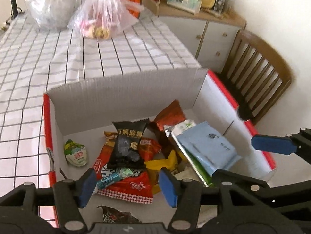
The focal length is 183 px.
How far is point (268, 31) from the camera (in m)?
0.65
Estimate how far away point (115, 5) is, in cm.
44.9
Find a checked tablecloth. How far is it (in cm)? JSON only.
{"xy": [20, 87], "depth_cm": 38.4}
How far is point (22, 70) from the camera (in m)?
0.42
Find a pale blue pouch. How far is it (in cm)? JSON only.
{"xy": [207, 149], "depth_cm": 22.0}
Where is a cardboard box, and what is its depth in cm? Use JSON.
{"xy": [125, 92], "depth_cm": 28.4}
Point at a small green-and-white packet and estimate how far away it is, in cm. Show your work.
Position in the image: (76, 153)
Opposite edges: (75, 142), (75, 166)
Apparent size = 166 - 142 = 24 px
True size ≈ 3.9 cm
Depth = focal length · true size / apparent size = 183 · 3.9 / 24 = 29.7 cm
